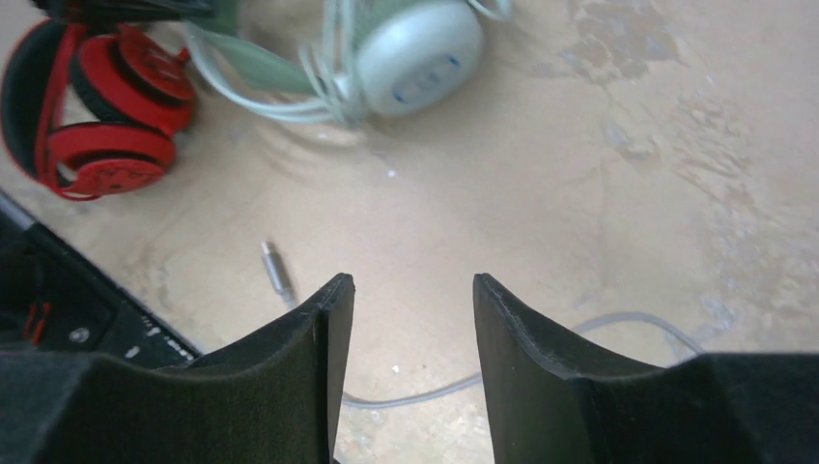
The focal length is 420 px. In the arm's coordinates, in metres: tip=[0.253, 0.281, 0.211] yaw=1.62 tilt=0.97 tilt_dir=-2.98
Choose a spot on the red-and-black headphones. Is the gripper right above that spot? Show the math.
Red-and-black headphones: pixel (92, 159)
Where the gripper would land: (454, 273)
Offset right in the image ~ -0.273 m
Offset up in the image ~ 0.087 m
Image right, in the arm's axes = (cos(yaw), sin(yaw)) = (cos(1.62), sin(1.62)) = (-0.049, 0.999)
Image up, in the arm's axes = (-sin(yaw), cos(yaw)) = (-0.999, -0.049)
Move = offset right * image right + offset up * image up = -0.273 * (-0.049, 0.999) + 0.087 * (-0.999, -0.049) = (-0.074, -0.277) m
Target = tip + move = (0.253, 0.281) + (-0.074, -0.277) = (0.179, 0.004) m
Length of the move = sqrt((-0.074)**2 + (-0.277)**2) = 0.287 m
Lined up (within 0.02 m)? 0.287 >= 0.02, so no
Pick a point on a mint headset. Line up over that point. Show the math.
Mint headset: pixel (402, 57)
Where the gripper would land: (454, 273)
Offset right in the image ~ -0.027 m
Offset up in the image ~ 0.141 m
Image right, in the arm's axes = (cos(yaw), sin(yaw)) = (cos(1.62), sin(1.62)) = (-0.049, 0.999)
Image up, in the arm's axes = (-sin(yaw), cos(yaw)) = (-0.999, -0.049)
Move = offset right * image right + offset up * image up = -0.027 * (-0.049, 0.999) + 0.141 * (-0.999, -0.049) = (-0.140, -0.034) m
Target = tip + move = (0.253, 0.281) + (-0.140, -0.034) = (0.113, 0.247) m
Length of the move = sqrt((-0.140)**2 + (-0.034)**2) = 0.144 m
Already lined up (within 0.02 m)? 0.144 >= 0.02, so no
